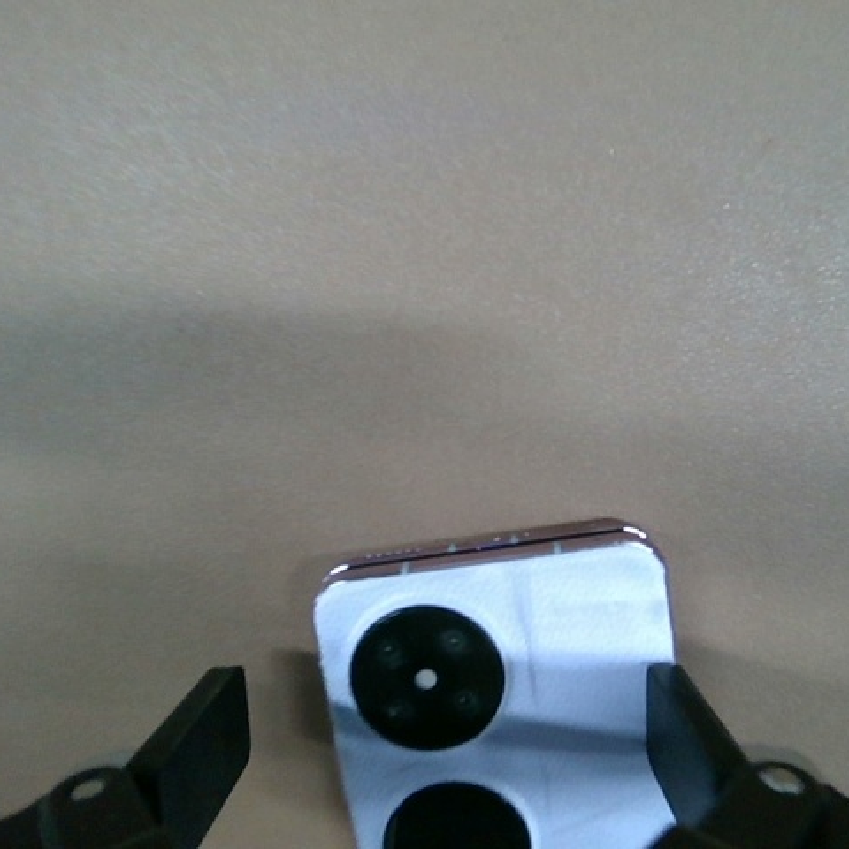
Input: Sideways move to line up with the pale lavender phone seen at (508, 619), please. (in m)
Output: Right 0.014 metres
